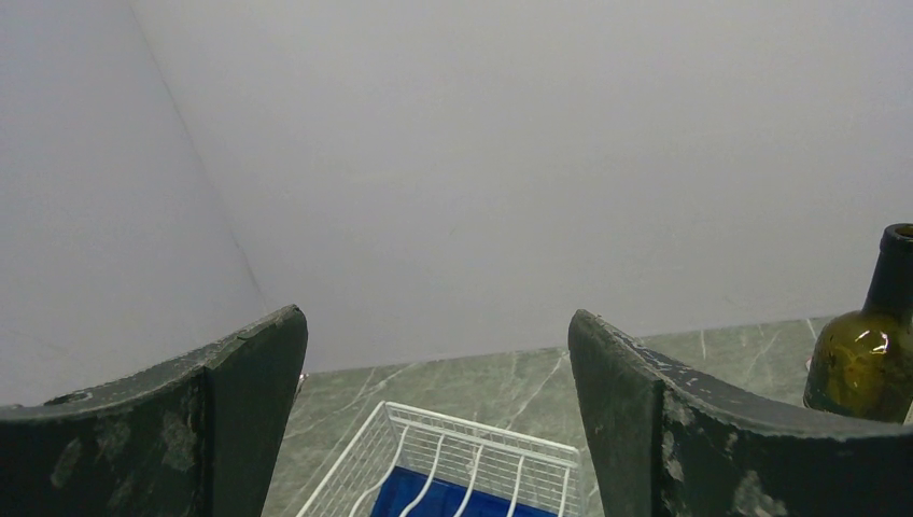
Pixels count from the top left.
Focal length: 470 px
Operator question: is the wine bottle to the gripper's left in this view?
Answer: No
From the tips of the fingers, how far forward along the approach axis is the wine bottle in metres?
Answer: About 0.083 meters
